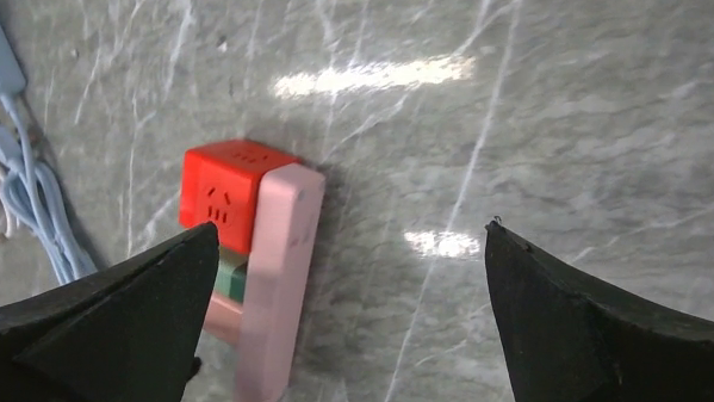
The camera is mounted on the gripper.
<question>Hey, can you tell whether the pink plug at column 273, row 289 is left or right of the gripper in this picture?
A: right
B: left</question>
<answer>B</answer>
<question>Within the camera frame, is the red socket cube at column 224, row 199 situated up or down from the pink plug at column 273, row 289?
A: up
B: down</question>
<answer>A</answer>
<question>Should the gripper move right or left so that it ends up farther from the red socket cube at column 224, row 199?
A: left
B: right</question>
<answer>B</answer>
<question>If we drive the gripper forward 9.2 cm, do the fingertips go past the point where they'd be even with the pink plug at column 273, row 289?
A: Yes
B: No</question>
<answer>A</answer>
